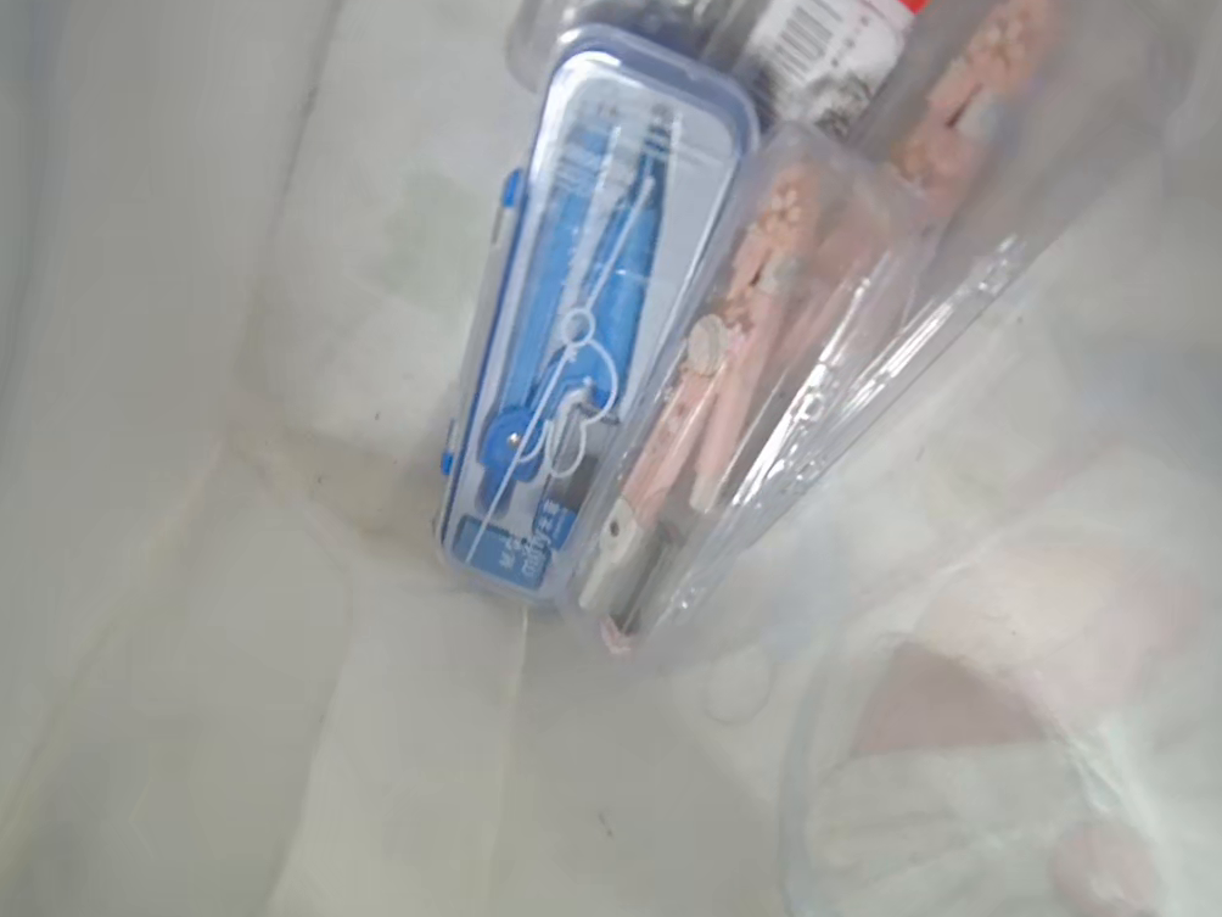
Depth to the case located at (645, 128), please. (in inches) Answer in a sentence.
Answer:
From where the picture was taken, the case located at (645, 128) is about 6.8 inches away.
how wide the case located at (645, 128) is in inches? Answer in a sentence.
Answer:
The real width of the case located at (645, 128) is roughly 1.8 inches.
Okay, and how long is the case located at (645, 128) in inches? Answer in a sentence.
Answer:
In real life, the case located at (645, 128) is about 5.6 inches long.
